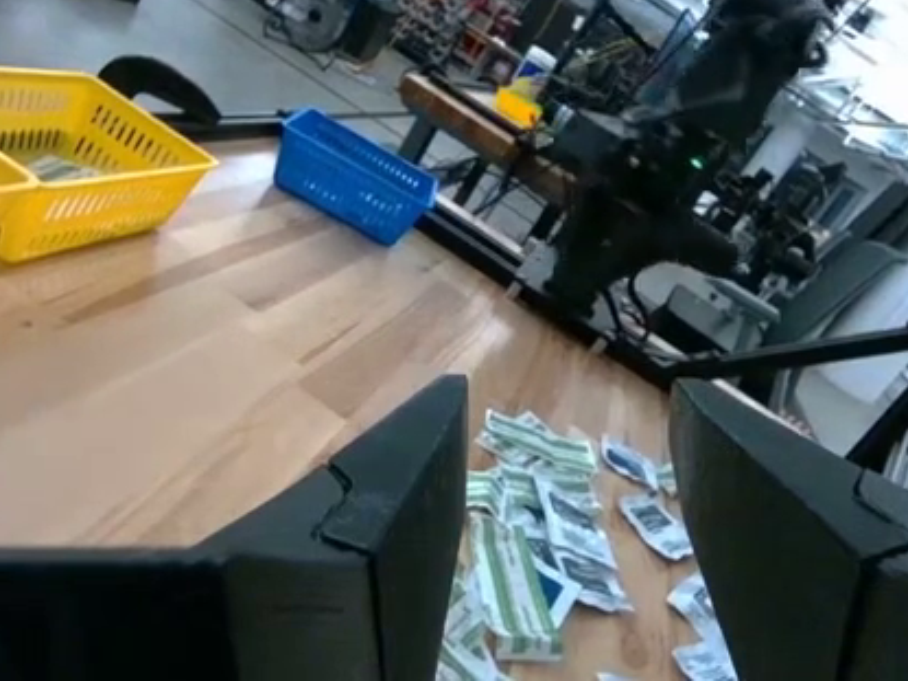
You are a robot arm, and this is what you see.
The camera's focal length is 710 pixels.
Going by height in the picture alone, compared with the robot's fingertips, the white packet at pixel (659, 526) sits lower.
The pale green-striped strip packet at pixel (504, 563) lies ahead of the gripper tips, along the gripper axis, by 0.20 metres.
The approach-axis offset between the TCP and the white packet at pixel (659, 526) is 0.32 metres.
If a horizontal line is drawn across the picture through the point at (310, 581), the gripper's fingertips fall above it.
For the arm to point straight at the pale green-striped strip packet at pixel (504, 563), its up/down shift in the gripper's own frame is 0.20 metres down.
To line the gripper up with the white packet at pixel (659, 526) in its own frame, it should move 0.10 metres right and 0.27 metres down.
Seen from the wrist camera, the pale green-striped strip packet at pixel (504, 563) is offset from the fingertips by 0.01 metres left.
